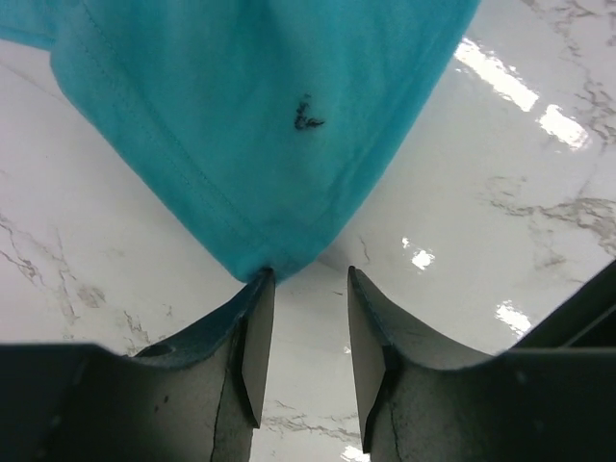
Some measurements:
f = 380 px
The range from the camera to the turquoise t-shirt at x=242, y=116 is 129 millimetres.
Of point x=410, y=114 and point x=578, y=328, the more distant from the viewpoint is point x=578, y=328.
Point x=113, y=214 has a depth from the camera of 156 millimetres.
